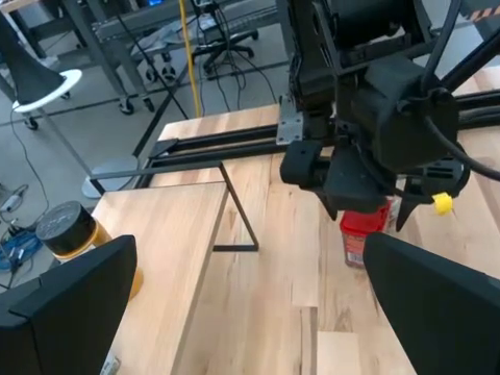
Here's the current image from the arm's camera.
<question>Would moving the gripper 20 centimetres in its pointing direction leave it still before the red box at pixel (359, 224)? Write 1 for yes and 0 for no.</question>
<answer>1</answer>
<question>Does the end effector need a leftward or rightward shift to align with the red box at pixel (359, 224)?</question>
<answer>Right.</answer>
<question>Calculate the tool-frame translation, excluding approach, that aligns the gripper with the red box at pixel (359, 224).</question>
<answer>14.7 centimetres right, 11.5 centimetres down.</answer>
